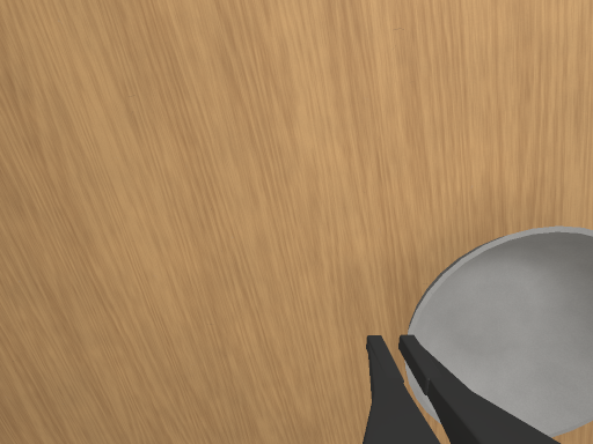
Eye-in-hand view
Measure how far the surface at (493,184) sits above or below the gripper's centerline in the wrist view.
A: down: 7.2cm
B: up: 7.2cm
B
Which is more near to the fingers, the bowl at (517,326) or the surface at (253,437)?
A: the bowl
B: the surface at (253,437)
A
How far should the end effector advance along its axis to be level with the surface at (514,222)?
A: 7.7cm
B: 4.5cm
B
